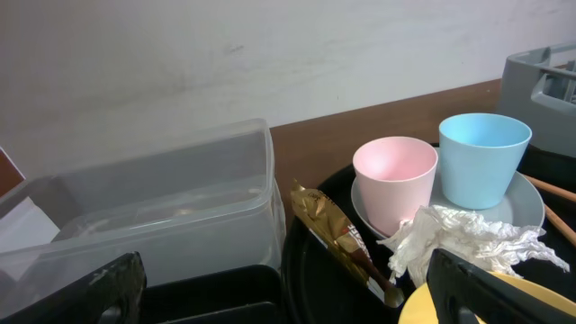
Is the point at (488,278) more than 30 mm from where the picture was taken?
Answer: yes
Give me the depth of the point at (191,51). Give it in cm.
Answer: It's about 54.2 cm away.
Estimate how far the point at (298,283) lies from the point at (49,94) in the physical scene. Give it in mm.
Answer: Straight line: 599 mm.
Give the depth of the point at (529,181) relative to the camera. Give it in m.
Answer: The camera is 0.322 m from the point at (529,181).
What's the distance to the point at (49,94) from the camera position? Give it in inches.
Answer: About 21.9 in from the camera.
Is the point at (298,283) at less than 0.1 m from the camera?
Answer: no
